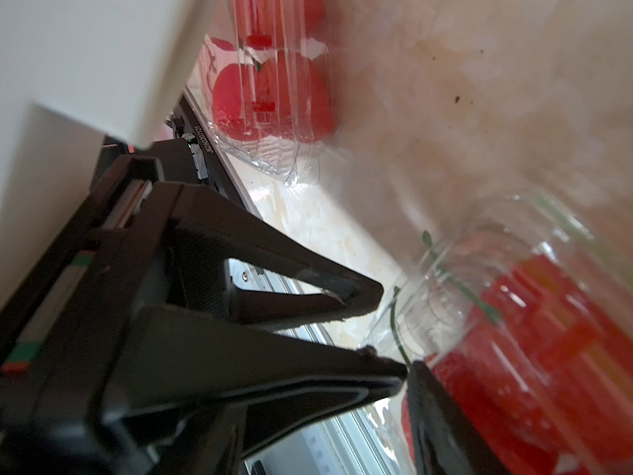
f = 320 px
In the wrist camera image, pointing straight at the container @ x=264, y=66 requires the gripper to move up.
The off-center distance of the container @ x=264, y=66 from the gripper centerline is 25 millimeters left.
The along-axis distance from the fingertips to the container @ x=264, y=66 works out to 79 millimeters.
